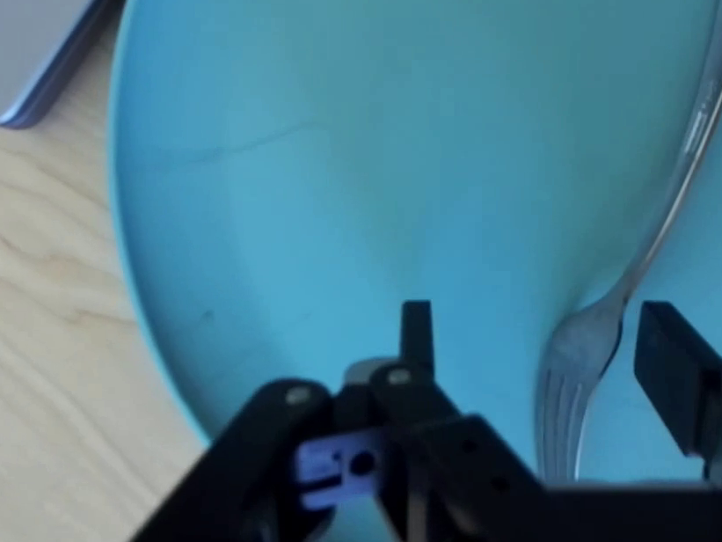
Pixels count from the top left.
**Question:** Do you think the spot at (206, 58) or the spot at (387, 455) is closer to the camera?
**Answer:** spot at (387, 455)

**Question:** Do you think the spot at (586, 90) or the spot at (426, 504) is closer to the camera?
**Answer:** spot at (426, 504)

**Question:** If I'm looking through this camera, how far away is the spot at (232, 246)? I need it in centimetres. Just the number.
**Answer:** 18.4

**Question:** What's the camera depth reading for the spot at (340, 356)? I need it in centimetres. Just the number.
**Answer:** 18.7

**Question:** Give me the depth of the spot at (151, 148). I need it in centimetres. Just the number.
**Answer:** 17.6

